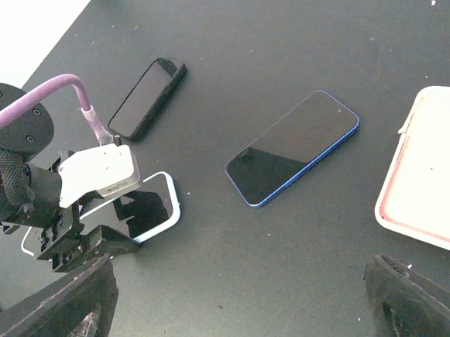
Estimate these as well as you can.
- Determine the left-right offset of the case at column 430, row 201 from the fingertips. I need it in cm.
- Right: 16.3 centimetres
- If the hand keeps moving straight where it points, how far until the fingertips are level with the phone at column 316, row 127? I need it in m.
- 0.248 metres
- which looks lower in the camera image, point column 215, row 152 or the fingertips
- The fingertips
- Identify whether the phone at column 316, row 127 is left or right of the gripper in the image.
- Right
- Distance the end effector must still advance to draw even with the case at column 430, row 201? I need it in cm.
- 14.9 centimetres
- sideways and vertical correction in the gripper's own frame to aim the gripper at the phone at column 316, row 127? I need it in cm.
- Right: 8.5 centimetres / down: 3.4 centimetres
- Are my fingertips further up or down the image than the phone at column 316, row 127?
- Down
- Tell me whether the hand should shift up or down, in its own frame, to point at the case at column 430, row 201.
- Down
